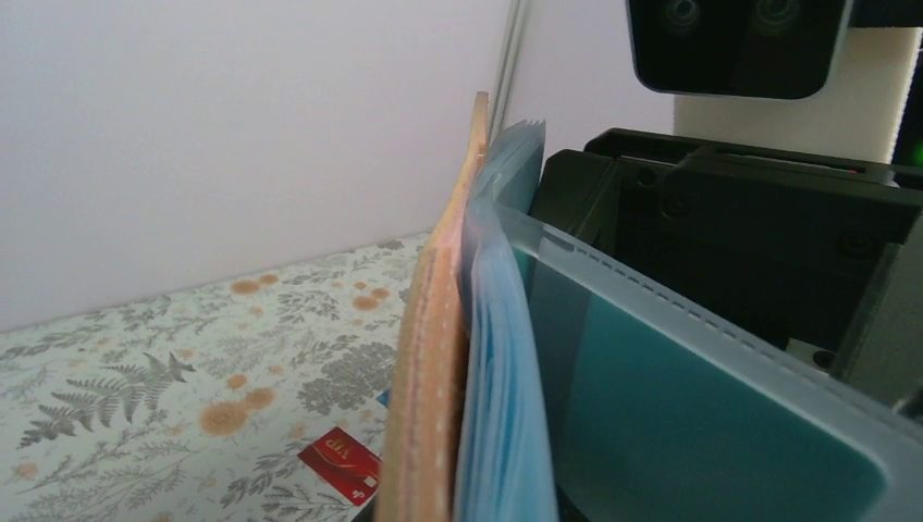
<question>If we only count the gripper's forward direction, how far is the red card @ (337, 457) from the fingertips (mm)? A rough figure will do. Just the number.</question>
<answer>269</answer>
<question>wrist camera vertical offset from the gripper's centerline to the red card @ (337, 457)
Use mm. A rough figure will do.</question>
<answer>306 down</answer>
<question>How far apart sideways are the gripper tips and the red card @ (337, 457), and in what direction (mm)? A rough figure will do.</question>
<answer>131 to the left</answer>
